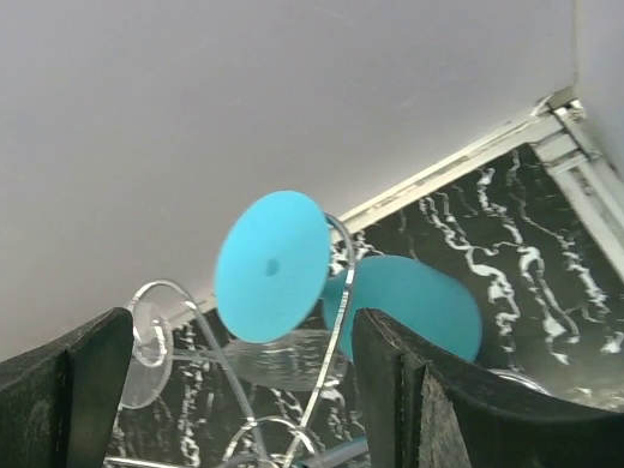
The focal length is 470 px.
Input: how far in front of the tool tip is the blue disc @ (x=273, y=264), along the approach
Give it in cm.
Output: Projected onto the approach axis, the distance from the fingertips to the blue disc @ (x=273, y=264) comes to 6.2 cm.
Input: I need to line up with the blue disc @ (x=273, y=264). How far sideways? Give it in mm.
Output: To be in line with the blue disc @ (x=273, y=264), the fingertips should slide 12 mm right.
